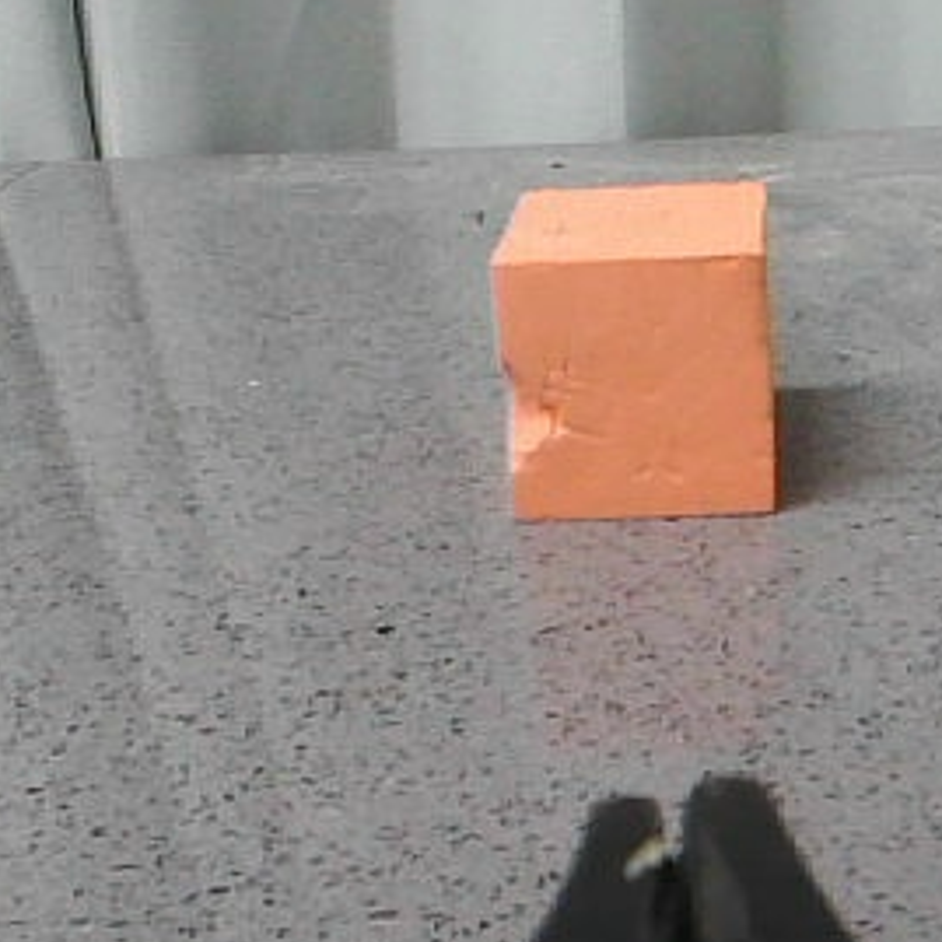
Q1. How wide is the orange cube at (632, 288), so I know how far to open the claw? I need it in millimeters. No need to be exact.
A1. 58 mm

